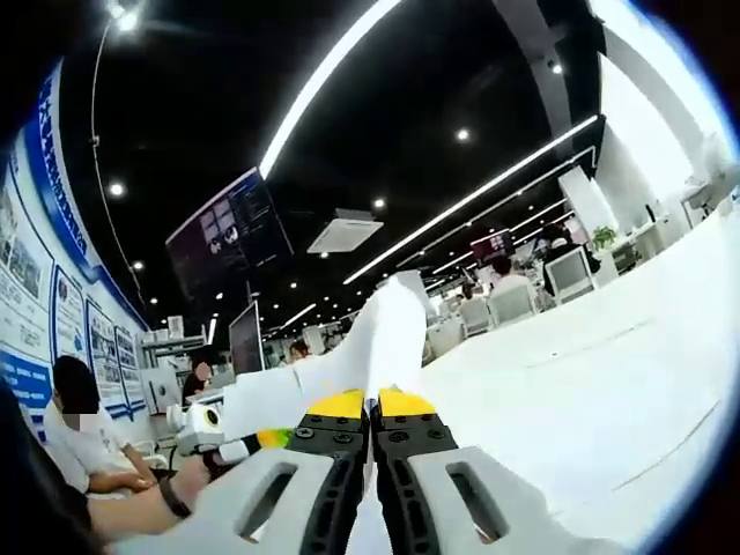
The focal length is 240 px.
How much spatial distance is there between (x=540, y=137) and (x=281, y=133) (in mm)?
3928

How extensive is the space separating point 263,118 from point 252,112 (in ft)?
0.43

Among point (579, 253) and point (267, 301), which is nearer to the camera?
point (579, 253)

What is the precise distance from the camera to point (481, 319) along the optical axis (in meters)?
3.53

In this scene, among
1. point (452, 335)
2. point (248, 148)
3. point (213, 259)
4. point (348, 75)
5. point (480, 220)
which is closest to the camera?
point (213, 259)

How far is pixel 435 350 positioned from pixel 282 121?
3.56m

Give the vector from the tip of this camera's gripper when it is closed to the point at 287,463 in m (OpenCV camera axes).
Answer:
(-0.039, 0.004, -0.067)

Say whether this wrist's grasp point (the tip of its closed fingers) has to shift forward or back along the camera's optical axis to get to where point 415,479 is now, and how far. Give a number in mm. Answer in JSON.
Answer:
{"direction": "back", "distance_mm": 66}

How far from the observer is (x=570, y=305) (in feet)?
2.24

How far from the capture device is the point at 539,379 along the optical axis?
12.30 inches

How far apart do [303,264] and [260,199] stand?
164.70 inches

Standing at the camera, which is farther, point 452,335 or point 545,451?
point 452,335

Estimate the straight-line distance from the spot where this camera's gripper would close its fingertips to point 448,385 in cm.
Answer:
48.0

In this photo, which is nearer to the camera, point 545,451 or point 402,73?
point 545,451

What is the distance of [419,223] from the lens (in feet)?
15.81

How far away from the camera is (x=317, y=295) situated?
18.247 feet

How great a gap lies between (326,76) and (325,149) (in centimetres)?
127.6

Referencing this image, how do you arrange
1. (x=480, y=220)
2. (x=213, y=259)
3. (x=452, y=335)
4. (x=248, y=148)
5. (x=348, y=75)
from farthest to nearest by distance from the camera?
(x=480, y=220) > (x=452, y=335) > (x=248, y=148) > (x=348, y=75) > (x=213, y=259)

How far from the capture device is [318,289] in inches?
219.29

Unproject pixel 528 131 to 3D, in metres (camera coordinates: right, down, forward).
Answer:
(2.470, -2.344, 2.658)

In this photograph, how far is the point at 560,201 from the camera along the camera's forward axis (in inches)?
185.76

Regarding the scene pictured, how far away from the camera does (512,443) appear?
7.56 inches

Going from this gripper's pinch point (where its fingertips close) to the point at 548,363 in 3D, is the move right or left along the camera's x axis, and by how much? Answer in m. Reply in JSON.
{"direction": "right", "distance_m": 0.327}

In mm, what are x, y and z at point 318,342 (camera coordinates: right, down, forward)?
(-1155, 1367, 5238)

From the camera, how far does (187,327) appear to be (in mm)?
4420

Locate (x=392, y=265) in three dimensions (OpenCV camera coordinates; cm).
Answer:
(51.8, -37.8, 570.9)

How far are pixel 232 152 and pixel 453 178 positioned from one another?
3.31 metres
